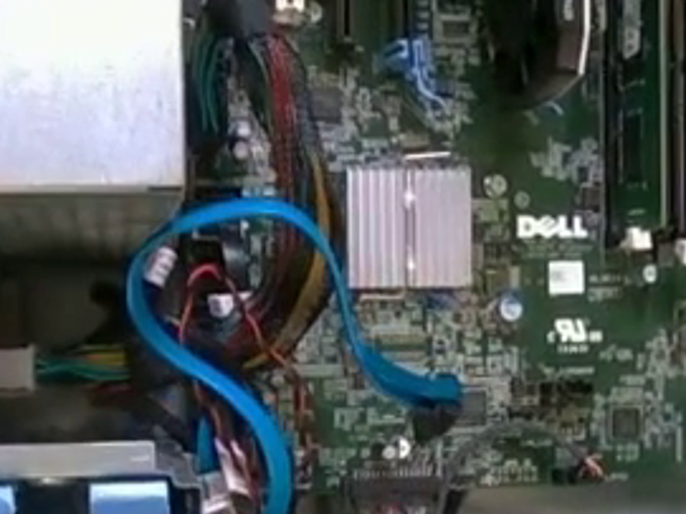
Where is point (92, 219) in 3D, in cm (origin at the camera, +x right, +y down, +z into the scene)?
(-5.9, -0.9, 23.4)

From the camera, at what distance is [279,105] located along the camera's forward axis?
282 millimetres

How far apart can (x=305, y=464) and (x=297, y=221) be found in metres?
0.133

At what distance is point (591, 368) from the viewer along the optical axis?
374mm

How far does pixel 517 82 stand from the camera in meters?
0.334

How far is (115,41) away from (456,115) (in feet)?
0.623

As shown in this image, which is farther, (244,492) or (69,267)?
(69,267)

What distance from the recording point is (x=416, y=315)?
359 millimetres

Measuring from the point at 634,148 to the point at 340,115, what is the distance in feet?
0.331

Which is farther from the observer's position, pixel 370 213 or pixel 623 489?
pixel 623 489

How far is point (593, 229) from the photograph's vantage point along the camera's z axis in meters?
0.378

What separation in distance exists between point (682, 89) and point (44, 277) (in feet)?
0.772

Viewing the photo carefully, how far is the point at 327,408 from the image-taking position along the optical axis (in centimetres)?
34.9

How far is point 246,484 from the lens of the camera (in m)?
0.281

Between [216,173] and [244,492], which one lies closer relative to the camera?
[244,492]

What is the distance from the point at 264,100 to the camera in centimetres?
28.8

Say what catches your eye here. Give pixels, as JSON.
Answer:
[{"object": "curled blue cable", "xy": [259, 424]}]

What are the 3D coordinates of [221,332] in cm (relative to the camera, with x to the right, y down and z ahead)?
(-3.6, 2.3, 29.6)
